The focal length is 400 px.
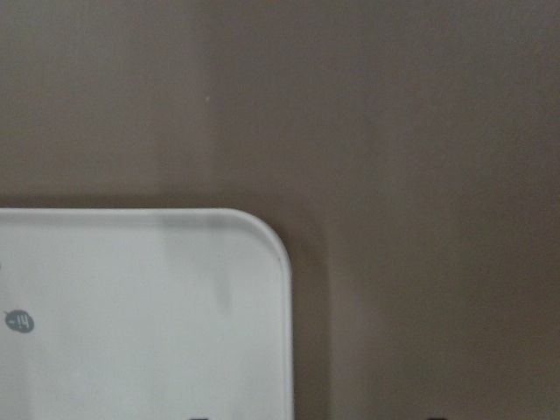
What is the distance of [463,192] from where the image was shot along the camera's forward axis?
0.190m

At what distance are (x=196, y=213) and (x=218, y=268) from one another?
0.033 meters

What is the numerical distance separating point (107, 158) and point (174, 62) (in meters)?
0.073

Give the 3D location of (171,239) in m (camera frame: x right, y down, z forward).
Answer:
(-0.062, 0.017, 0.228)

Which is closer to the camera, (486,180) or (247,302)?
(486,180)

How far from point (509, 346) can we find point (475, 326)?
0.017m

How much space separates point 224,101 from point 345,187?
0.270 ft

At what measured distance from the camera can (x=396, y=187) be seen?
7.88 inches

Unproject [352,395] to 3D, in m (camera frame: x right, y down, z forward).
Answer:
(0.038, 0.100, 0.216)

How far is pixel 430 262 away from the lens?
0.197m

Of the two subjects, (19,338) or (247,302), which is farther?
(19,338)

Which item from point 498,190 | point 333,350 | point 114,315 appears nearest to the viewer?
point 498,190

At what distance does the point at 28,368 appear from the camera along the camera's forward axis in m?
0.262

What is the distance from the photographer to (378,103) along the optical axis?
0.655 ft

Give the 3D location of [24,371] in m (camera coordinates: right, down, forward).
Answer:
(-0.167, 0.106, 0.263)

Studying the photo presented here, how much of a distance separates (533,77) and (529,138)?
2.7 cm

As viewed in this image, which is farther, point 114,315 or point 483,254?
point 114,315

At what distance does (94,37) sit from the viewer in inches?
9.51

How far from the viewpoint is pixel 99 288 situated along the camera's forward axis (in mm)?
243

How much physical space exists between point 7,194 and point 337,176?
224 mm

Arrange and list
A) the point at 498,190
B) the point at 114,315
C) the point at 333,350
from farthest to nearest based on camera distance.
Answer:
the point at 114,315, the point at 333,350, the point at 498,190

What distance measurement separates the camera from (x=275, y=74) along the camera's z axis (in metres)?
0.214

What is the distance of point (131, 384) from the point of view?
24.7 centimetres
